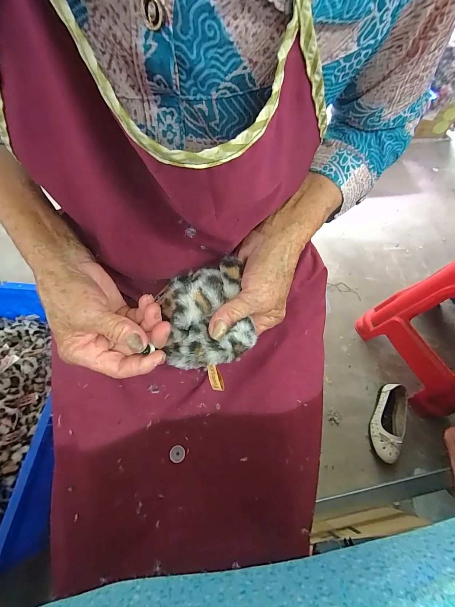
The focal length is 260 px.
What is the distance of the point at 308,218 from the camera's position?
23.9cm

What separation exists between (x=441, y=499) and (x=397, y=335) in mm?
448

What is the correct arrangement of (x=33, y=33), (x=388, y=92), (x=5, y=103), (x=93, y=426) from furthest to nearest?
(x=93, y=426) > (x=388, y=92) > (x=5, y=103) > (x=33, y=33)

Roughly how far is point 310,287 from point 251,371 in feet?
0.425

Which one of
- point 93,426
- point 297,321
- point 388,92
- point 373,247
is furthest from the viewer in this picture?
point 373,247

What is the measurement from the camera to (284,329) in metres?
0.309

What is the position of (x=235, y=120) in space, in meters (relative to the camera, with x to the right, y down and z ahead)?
(0.005, -0.119, 0.171)

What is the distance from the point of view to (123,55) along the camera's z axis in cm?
13.6

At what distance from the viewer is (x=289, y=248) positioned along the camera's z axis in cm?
22.7

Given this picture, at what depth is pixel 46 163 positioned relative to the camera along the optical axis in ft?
0.616

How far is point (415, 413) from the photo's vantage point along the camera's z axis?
87.0 cm

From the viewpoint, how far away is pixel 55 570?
0.240 meters

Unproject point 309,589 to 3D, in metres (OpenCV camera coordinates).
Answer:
(0.038, 0.132, 0.121)

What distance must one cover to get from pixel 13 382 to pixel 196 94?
0.793 m

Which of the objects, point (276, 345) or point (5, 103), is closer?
point (5, 103)

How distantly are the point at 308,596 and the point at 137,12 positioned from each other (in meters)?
0.280

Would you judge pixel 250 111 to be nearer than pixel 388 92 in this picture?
Yes

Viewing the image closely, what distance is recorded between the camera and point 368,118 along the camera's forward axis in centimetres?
24.0

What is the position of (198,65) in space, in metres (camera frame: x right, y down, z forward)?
(-0.016, -0.129, 0.142)

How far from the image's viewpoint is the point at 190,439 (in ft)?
0.985

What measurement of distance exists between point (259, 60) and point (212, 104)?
34mm

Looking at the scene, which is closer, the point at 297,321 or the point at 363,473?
the point at 297,321

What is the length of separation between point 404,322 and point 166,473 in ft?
2.699
